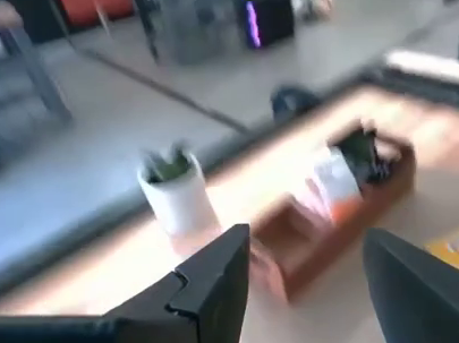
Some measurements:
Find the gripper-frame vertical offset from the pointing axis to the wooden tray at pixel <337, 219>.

down by 12.3 cm

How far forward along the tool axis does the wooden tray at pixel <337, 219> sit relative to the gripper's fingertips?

approximately 27.3 cm

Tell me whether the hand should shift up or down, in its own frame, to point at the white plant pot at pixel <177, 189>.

down

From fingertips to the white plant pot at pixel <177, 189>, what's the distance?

approximately 37.0 cm

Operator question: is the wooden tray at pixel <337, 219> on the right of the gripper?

yes

